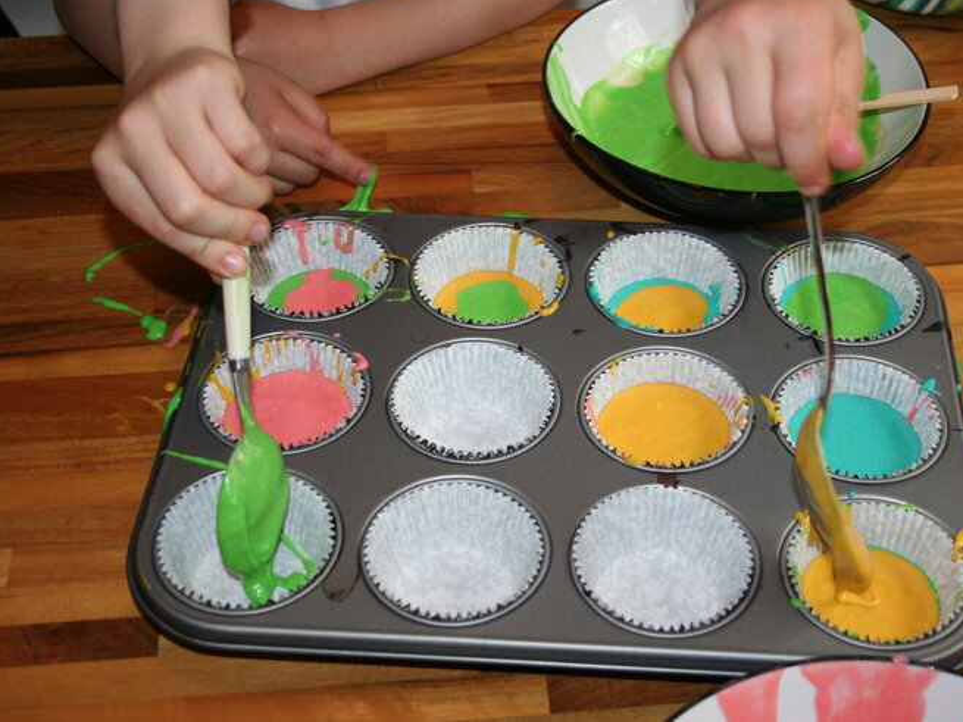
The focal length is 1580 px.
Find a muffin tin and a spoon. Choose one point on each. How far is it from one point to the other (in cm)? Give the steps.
Muffin tin: pixel (557, 477), depth ≈ 63.7 cm
Spoon: pixel (815, 455), depth ≈ 59.8 cm
Offset across the image ≈ 9.7 cm
Depth offset = 63.7 - 59.8 = 3.9 cm
Total distance = √(offset across the image² + depth offset²) = √(9.7² + 3.9²) = 10.5 cm
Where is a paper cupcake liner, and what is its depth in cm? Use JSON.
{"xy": [899, 541], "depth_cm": 63.1}
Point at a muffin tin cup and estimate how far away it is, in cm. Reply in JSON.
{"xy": [663, 560], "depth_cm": 65.3}
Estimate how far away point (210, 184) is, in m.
0.577
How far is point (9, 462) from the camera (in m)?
0.655
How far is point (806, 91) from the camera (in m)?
0.559
